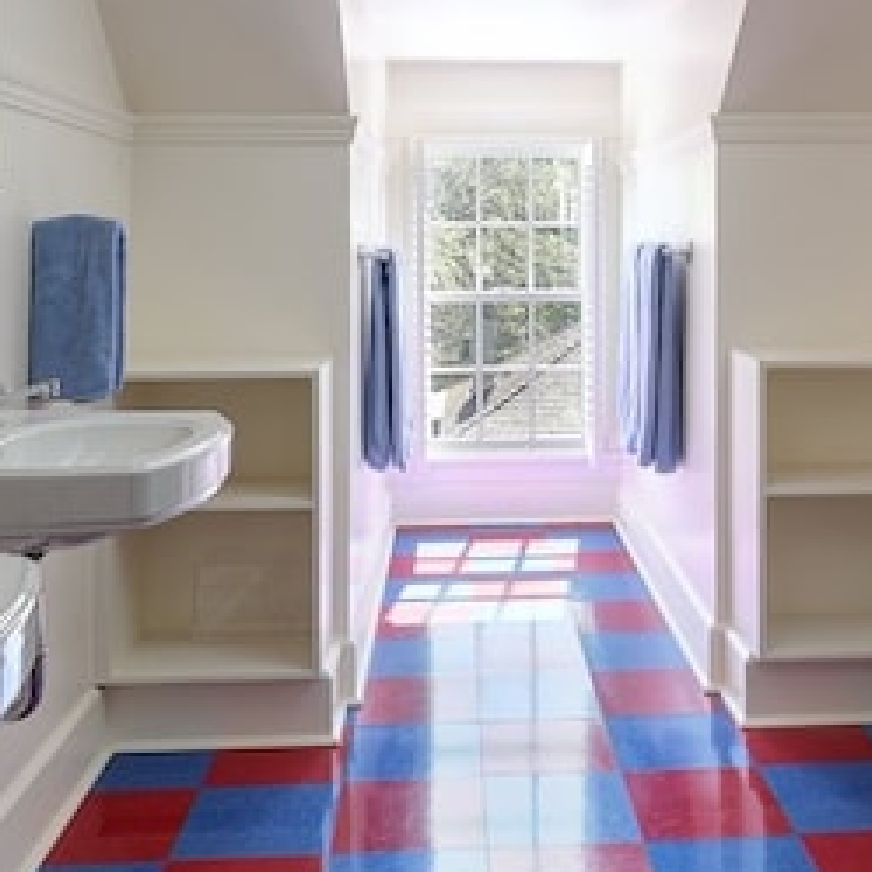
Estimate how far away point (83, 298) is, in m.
2.71
